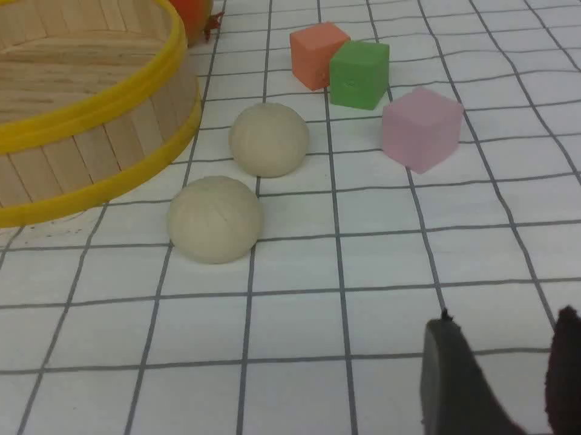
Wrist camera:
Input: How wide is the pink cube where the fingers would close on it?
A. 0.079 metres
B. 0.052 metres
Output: B.
